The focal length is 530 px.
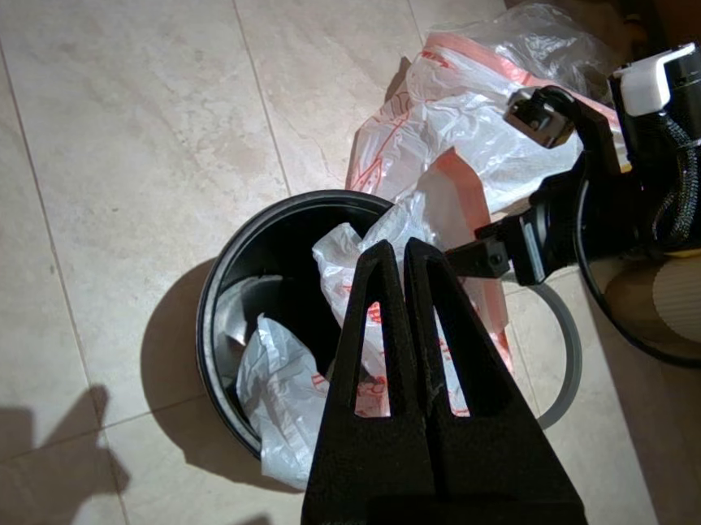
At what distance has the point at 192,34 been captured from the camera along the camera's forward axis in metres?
0.766

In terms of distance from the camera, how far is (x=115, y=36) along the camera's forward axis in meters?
0.723

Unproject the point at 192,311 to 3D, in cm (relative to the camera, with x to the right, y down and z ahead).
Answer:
(-20.3, 6.4, 68.0)

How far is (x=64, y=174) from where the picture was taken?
655mm

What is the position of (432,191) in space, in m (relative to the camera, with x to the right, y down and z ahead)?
(0.070, -0.061, 0.460)

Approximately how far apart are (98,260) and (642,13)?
3.417 feet

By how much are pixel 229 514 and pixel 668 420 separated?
2.466ft

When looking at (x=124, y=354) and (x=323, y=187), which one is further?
(x=323, y=187)

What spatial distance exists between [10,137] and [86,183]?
98 mm

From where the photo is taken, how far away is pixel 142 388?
0.641m

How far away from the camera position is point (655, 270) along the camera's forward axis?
84.7 centimetres

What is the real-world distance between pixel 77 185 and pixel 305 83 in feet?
1.172

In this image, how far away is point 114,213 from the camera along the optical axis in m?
0.668

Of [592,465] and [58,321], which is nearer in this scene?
[58,321]

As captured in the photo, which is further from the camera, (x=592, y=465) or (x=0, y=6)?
(x=592, y=465)

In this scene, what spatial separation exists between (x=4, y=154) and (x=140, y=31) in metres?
0.250

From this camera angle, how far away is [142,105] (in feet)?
2.342

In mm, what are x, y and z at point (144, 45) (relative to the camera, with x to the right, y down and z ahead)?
(-283, -298, 735)

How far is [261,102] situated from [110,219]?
0.894ft

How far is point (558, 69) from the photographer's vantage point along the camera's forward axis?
81.0 centimetres

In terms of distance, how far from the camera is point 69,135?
66.9 cm
